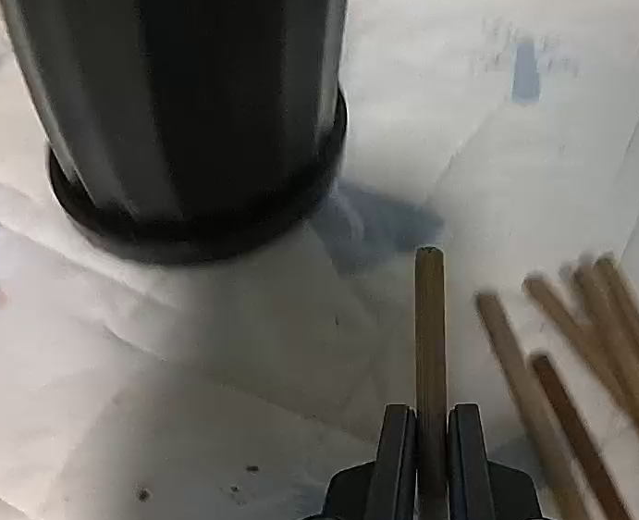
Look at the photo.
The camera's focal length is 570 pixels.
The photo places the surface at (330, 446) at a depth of 15.6 cm.
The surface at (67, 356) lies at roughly 16.8 cm from the camera.
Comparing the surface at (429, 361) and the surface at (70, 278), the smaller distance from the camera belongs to the surface at (429, 361).
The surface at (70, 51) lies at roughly 11.7 cm from the camera.
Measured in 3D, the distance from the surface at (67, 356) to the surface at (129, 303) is 2.7 cm.
